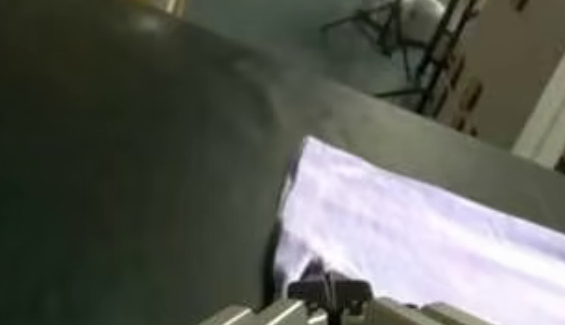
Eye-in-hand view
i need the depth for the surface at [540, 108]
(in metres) 1.29 metres.
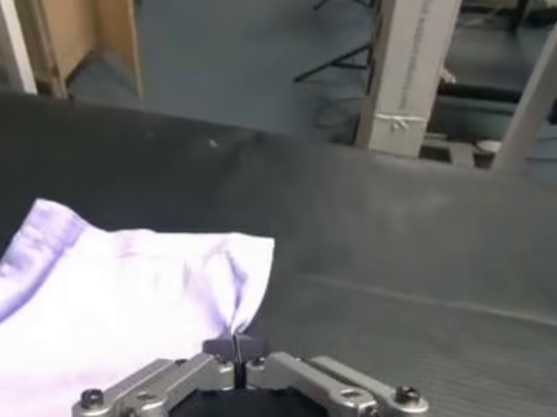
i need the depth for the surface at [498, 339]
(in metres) 0.24 metres.
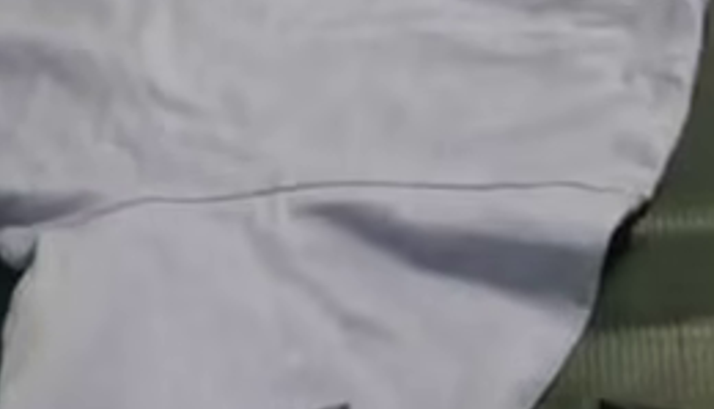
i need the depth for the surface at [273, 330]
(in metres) 0.27 metres.
